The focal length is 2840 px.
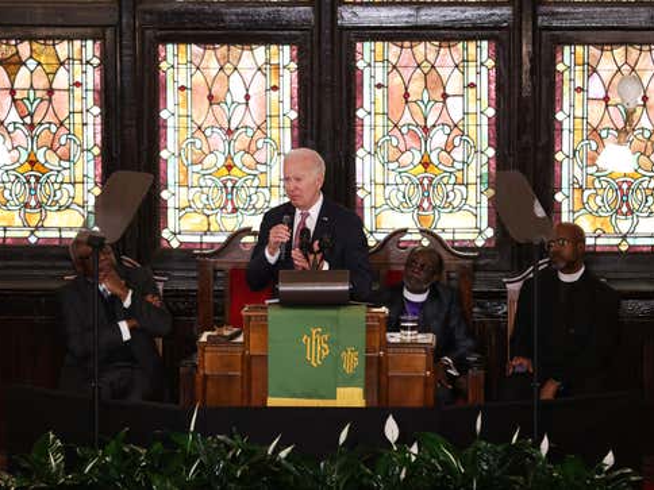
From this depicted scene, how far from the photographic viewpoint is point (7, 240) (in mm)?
15533

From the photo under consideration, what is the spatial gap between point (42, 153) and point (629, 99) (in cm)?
407

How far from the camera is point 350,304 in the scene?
1189 cm

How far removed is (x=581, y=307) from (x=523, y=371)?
450mm

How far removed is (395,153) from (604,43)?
1.27m

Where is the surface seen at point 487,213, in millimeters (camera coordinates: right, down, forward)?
(870, -169, 15437)

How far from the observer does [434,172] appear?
1545 cm

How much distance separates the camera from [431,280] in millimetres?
14000

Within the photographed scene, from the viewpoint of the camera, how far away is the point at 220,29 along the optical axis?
15291 millimetres

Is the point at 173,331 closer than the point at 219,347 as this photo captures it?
No

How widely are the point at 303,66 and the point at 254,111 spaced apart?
36cm

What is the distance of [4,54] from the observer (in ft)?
50.5

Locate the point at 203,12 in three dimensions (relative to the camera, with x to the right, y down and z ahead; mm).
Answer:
(-664, -1249, 15264)

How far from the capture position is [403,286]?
1410 centimetres

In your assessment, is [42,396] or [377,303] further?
[377,303]

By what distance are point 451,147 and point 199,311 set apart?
5.95ft

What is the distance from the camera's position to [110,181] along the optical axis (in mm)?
10011

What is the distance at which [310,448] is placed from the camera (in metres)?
10.2

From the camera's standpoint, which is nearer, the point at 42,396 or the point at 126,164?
the point at 42,396

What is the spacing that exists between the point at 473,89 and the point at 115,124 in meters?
1.94

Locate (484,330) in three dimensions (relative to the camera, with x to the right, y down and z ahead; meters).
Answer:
(0.84, 0.46, 15.20)
